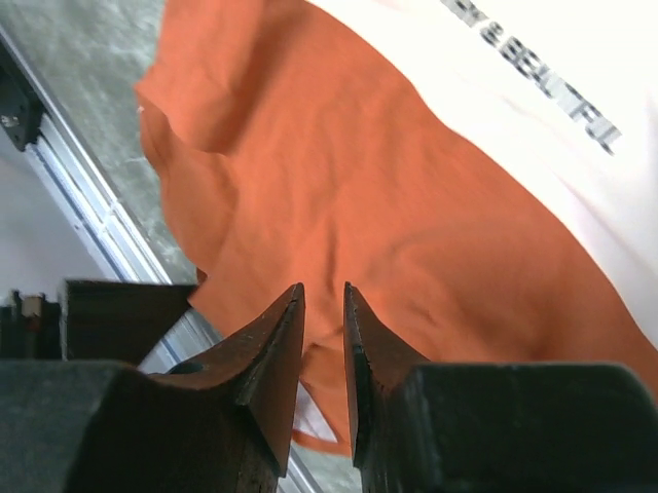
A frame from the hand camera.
The distance between the lens and pixel 199,370 is 7 centimetres.
In this image, the depth of pixel 174,176 is roughly 27 centimetres.
Along the optical axis, pixel 217,339 is offset behind pixel 629,98 by 19 centimetres.
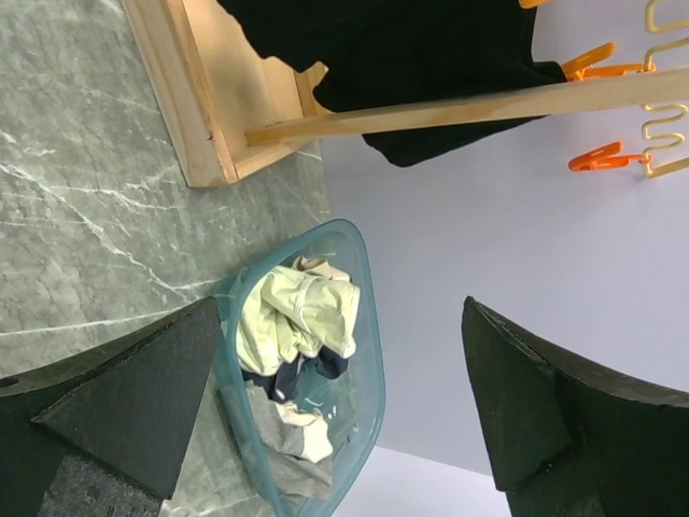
The distance between the lens and pixel 655,150 is 45 centimetres.
In this image, the depth of pixel 593,266 is roughly 52 centimetres.
